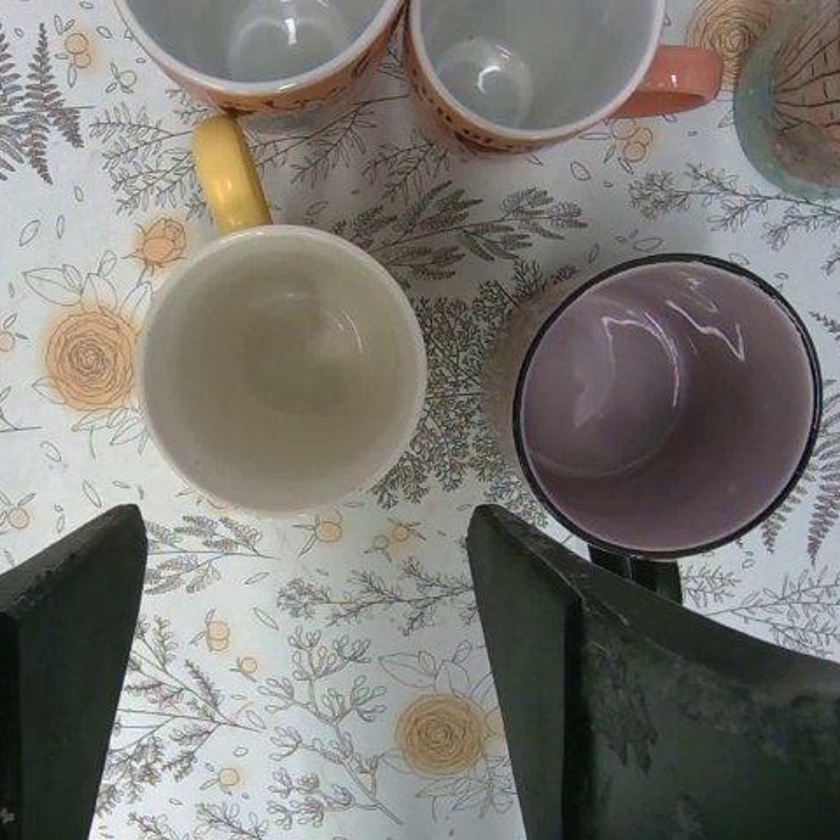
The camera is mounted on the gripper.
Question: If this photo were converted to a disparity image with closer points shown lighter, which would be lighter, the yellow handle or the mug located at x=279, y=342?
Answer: The yellow handle

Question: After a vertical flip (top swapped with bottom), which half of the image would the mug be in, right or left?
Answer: Left

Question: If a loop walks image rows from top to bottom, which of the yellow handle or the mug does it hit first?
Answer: The yellow handle

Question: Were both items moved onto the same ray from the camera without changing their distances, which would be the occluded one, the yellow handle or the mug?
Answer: The mug

